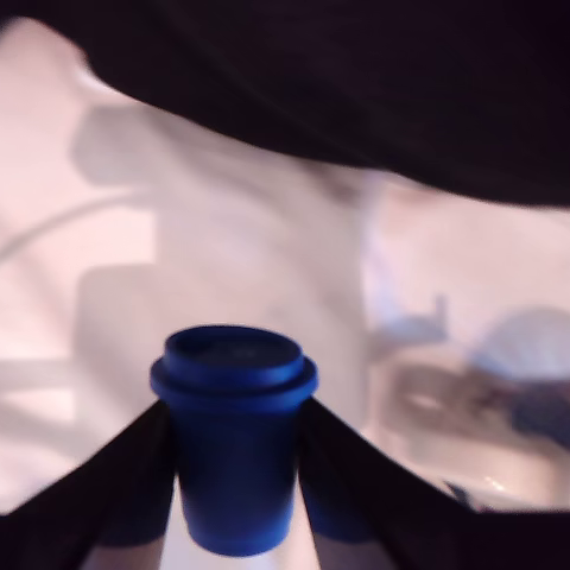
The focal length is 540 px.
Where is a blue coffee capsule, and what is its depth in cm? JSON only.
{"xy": [233, 434], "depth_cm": 10.3}
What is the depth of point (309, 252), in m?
0.21
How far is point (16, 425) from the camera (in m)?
0.18
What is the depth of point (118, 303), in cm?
19.3
